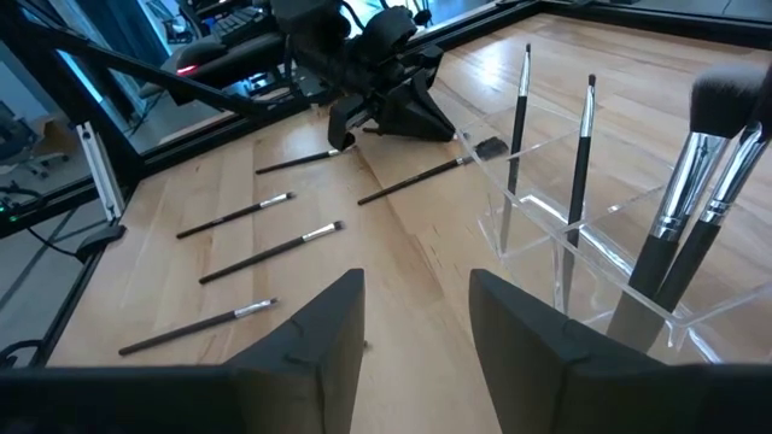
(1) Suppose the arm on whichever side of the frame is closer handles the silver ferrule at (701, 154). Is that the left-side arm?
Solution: No
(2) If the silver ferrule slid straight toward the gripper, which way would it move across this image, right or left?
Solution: Left
